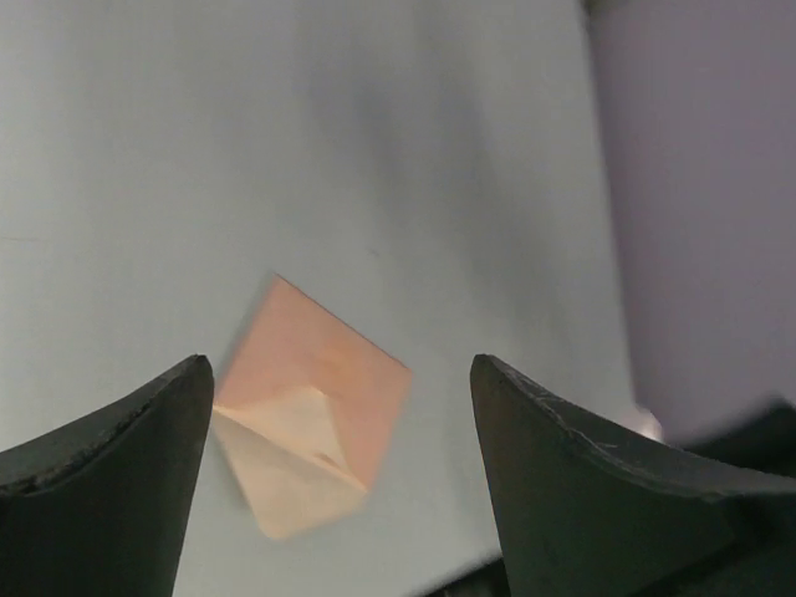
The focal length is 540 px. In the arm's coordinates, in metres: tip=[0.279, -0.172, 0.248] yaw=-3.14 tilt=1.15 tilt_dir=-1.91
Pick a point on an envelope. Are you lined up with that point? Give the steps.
Envelope: at (314, 386)
Where the gripper would land, going straight down: (118, 378)
Error right in the picture ≈ 0.149 m
Error up in the picture ≈ -0.004 m
Picture right, in the arm's axes = (cos(yaw), sin(yaw)) = (cos(-3.14), sin(-3.14)) = (-1.000, -0.002)
Picture up, in the arm's axes = (-sin(yaw), cos(yaw)) = (0.002, -1.000)
Move = error right × picture right + error up × picture up = 0.149 × (-1.000, -0.002) + (-0.004) × (0.002, -1.000) = (-0.149, 0.004) m
Goal = tip + move = (0.279, -0.172) + (-0.149, 0.004) = (0.130, -0.168) m
Distance to move = √((-0.149)² + 0.004²) = 0.149 m
Lined up (within 0.02 m)? 0.149 ≥ 0.02, so no
